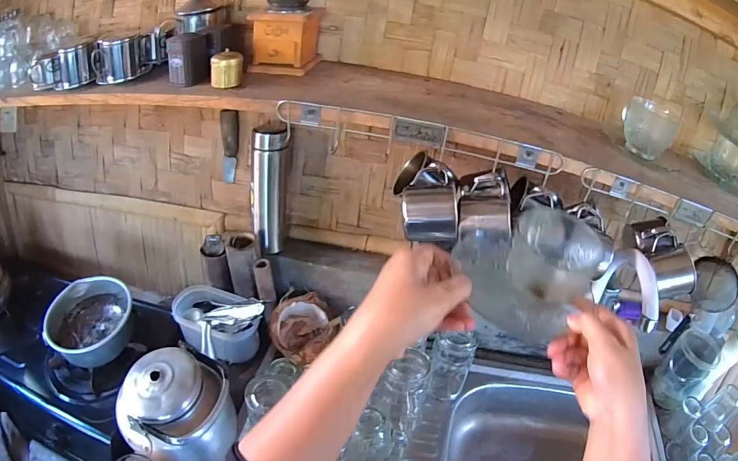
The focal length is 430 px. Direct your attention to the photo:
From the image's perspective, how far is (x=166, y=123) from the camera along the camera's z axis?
0.771m

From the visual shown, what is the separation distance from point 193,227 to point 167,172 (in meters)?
0.130

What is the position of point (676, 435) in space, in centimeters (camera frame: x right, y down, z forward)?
(58.5, 37.7, 58.2)

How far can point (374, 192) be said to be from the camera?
0.765 metres

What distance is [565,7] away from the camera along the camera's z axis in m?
0.561

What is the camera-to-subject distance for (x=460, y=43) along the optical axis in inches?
24.45

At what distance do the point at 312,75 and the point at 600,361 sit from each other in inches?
20.60

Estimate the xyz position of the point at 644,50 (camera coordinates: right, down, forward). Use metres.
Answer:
(0.440, -0.317, 0.550)

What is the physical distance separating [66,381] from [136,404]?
1.038 ft

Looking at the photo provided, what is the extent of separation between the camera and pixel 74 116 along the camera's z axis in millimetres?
796

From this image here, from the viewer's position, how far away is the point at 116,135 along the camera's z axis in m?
0.812

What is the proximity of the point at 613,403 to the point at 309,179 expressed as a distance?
63.3cm

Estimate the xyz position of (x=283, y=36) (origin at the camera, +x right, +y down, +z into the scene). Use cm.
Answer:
(-12.8, -28.4, 56.6)

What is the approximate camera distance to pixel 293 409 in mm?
294

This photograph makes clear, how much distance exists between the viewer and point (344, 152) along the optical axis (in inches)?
29.09

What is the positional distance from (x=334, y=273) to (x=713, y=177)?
26.54 inches

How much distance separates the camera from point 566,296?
35.7 centimetres
